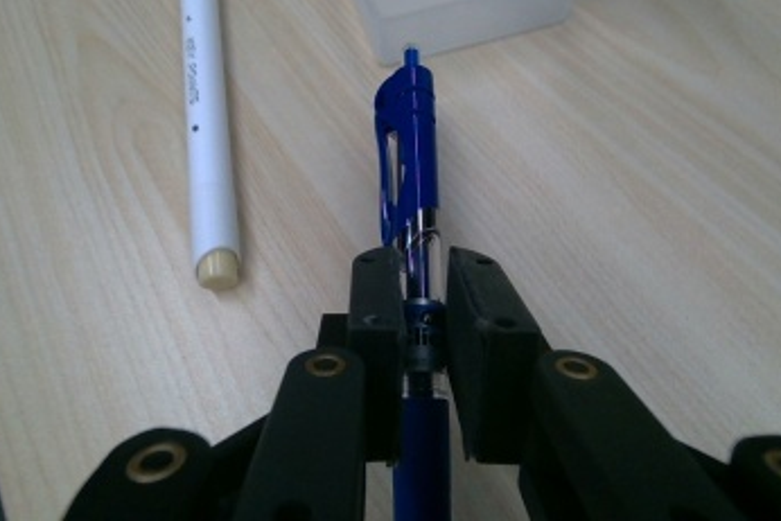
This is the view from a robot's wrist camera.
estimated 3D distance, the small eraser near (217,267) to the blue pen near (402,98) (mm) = 65
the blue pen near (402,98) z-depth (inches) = 4.2
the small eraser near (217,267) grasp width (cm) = 1.1
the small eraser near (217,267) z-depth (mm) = 130
